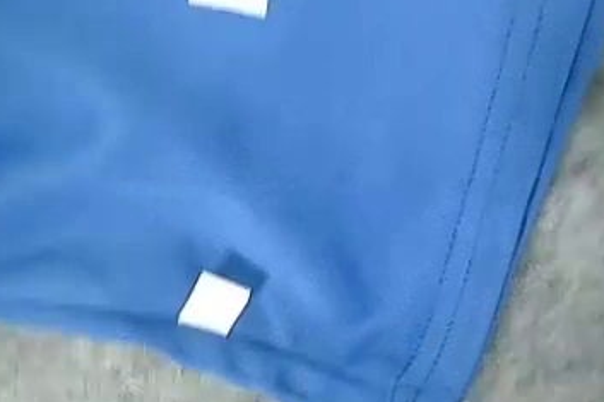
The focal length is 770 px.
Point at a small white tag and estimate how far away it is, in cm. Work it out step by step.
Position in the image: (216, 301)
Endpoints: (202, 329), (227, 279)
Size in the image = √((227 - 202)² + (329 - 279)²) = 56 px
True size ≈ 1.6 cm
Distance from the camera = focal length · true size / size in the image = 770 · 1.6 / 56 = 22.0 cm
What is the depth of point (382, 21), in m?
0.19
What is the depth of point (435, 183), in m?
0.21
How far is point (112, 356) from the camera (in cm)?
23.0
